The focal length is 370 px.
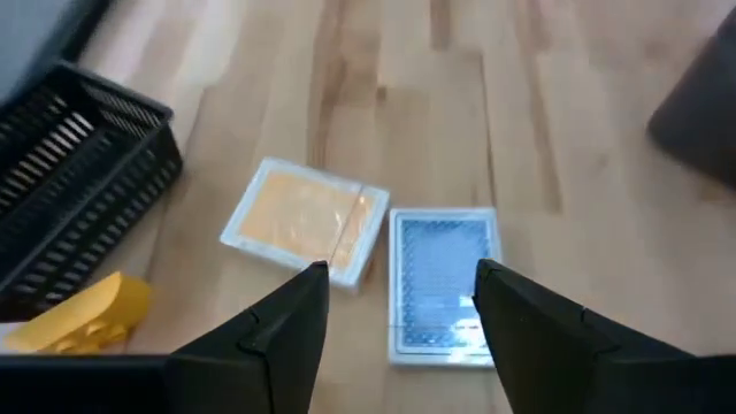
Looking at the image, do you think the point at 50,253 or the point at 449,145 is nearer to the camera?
the point at 50,253

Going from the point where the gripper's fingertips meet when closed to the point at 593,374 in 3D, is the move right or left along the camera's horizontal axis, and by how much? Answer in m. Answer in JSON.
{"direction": "right", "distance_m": 0.025}

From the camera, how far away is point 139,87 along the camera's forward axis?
0.32 m

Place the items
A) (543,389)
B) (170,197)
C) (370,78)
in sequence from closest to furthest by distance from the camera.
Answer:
(543,389) → (170,197) → (370,78)

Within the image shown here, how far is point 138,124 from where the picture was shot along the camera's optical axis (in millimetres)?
264

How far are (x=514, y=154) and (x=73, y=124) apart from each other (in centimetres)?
32.7

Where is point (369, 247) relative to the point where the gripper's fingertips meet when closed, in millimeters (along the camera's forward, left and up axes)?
(113, 11, -3)

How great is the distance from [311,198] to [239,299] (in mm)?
76

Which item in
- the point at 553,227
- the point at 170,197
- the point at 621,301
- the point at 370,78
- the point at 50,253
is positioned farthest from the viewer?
the point at 370,78

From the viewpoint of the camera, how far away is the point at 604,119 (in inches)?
11.00

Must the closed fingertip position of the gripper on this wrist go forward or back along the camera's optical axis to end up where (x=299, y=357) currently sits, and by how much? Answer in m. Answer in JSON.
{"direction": "back", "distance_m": 0.032}

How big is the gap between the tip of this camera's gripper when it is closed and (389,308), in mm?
101

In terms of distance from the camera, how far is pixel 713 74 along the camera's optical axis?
21.5cm

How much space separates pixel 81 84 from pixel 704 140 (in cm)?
42.3

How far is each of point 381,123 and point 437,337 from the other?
6.46 inches

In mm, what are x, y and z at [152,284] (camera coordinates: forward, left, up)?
(237, 140, -47)

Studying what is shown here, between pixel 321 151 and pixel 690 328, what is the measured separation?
25.4 cm

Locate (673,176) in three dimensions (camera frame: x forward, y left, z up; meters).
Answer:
(0.254, -0.208, 0.024)

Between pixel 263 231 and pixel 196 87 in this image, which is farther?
pixel 196 87

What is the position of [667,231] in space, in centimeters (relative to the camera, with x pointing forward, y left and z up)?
(23.6, -19.0, -1.3)

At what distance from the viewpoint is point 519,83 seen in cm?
29.9

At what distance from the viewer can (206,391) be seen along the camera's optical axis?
1.69 inches

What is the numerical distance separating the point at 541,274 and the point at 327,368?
140 millimetres

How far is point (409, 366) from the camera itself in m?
0.21

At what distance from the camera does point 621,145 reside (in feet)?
0.88

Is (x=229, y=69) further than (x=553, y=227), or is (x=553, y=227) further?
(x=229, y=69)

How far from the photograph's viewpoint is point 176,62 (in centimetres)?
32.8
